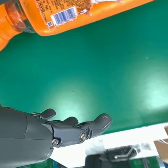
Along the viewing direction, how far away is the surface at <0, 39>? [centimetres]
approx. 22.6 centimetres

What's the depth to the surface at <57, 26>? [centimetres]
approx. 20.2 centimetres

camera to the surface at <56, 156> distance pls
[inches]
approx. 35.5 inches

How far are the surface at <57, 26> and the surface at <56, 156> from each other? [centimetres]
approx. 88.3 centimetres

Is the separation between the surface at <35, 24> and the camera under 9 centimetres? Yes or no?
no

